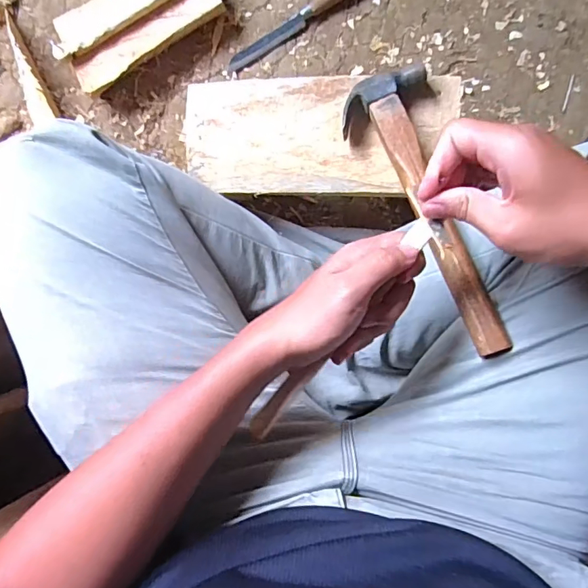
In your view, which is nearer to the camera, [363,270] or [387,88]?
[363,270]

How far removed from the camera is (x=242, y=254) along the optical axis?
0.482m

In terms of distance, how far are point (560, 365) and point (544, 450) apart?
0.223 ft

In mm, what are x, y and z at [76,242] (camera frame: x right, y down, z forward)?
(-177, -42, 389)

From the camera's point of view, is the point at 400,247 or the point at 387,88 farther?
the point at 387,88

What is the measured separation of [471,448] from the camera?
1.287 feet

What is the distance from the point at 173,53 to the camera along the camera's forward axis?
599 mm

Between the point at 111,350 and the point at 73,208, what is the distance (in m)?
0.121

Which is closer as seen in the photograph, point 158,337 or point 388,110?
point 158,337

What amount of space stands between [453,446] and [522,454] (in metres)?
0.052

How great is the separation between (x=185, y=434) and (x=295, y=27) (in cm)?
50.6

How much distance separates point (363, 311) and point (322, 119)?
0.804 ft

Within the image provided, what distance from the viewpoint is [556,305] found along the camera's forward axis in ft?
1.277

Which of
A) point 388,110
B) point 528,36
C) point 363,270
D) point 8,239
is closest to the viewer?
point 363,270

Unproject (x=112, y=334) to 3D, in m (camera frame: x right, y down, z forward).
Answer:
(-0.147, 0.033, 0.389)

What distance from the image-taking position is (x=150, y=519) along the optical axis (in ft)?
1.030

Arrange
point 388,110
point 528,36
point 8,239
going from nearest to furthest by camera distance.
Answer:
point 8,239 → point 388,110 → point 528,36

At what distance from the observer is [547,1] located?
594 mm

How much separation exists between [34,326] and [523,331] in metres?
0.400

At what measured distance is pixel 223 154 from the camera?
0.496 m

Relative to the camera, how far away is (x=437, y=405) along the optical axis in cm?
40.8

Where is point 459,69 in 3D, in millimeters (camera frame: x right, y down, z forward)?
(204, -278, 600)

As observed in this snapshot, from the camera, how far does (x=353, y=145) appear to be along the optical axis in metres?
0.485
